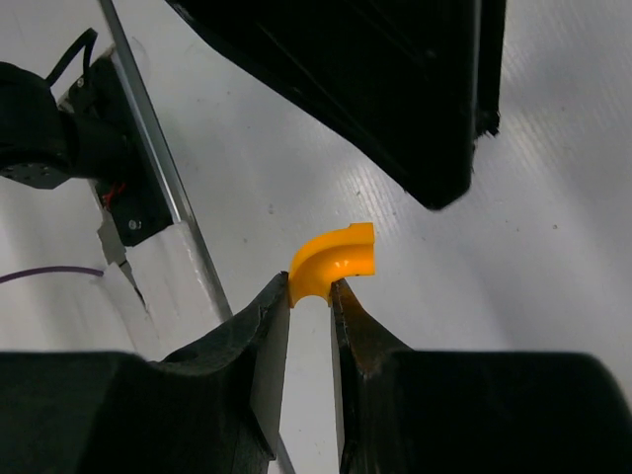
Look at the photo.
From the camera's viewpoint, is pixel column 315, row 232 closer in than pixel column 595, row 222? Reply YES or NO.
NO
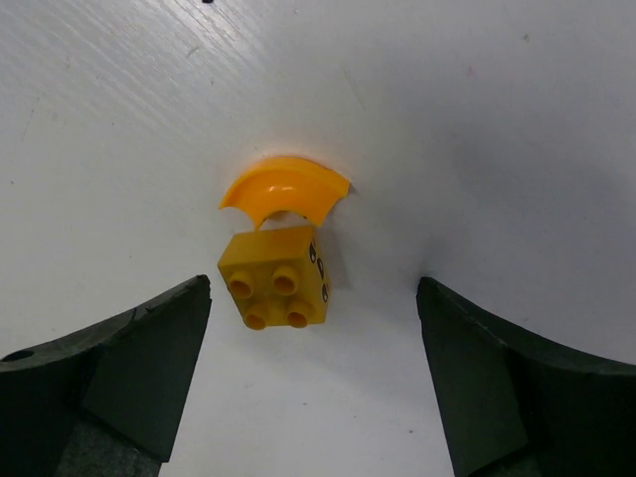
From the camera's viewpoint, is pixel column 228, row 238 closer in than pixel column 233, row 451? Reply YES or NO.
YES
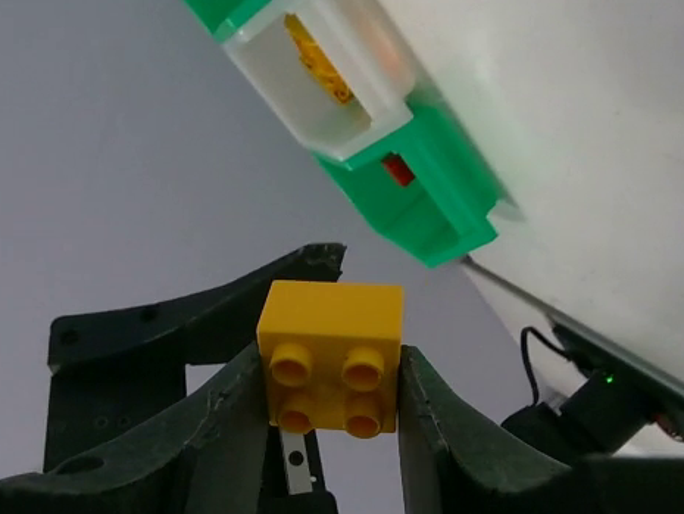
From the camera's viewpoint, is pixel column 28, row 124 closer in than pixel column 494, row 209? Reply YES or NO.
NO
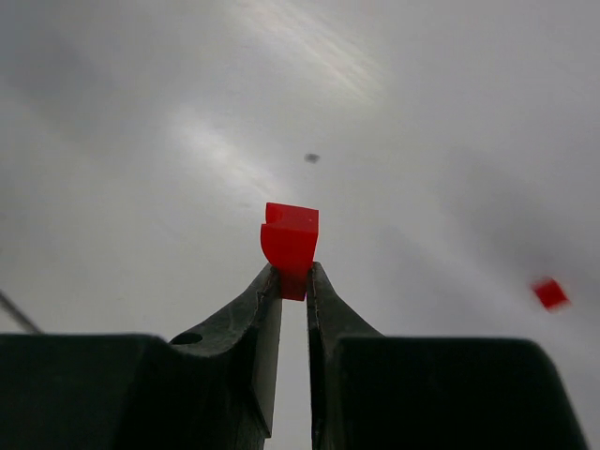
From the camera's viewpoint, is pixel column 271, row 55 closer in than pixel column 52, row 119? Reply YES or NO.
YES
